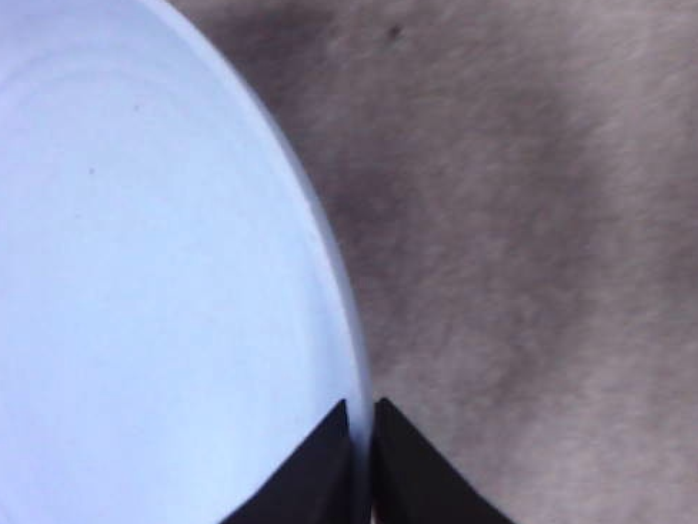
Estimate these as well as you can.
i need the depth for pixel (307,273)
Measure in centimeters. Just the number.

13

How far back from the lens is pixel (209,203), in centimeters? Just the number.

15

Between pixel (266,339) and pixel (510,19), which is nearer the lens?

pixel (266,339)

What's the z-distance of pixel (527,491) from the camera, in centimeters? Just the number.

19

